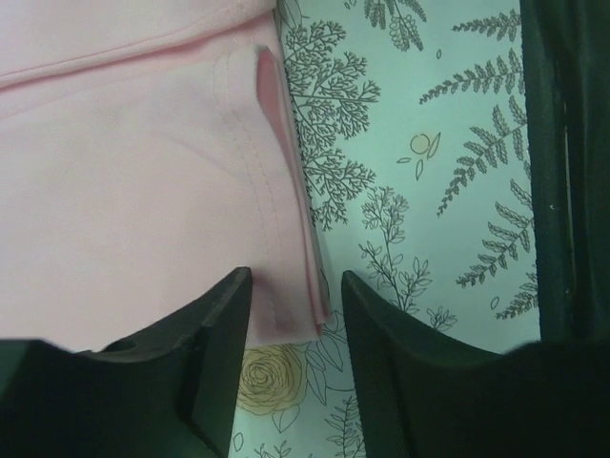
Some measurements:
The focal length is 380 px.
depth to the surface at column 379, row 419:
7.2 cm
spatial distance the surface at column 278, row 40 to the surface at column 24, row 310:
17.4 cm
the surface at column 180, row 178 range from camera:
16.0 cm
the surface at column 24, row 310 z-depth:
18.1 cm
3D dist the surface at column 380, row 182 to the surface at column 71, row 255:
14.4 cm
